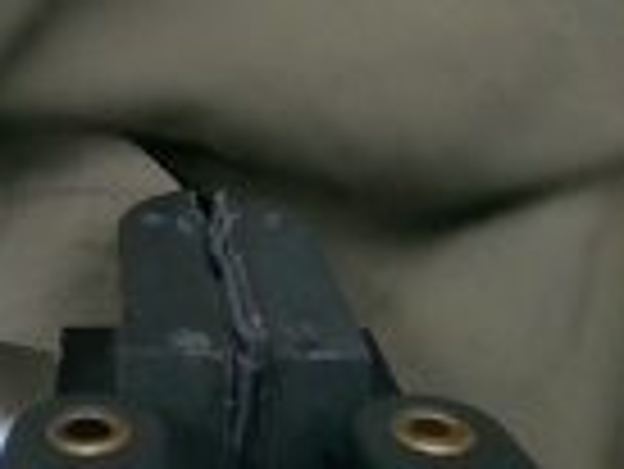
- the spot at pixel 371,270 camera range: 6 in
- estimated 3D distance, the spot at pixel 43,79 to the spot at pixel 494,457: 3 in
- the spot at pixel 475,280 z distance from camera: 6 in
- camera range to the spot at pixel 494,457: 3 in
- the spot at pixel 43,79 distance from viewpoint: 5 in
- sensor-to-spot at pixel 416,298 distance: 6 in
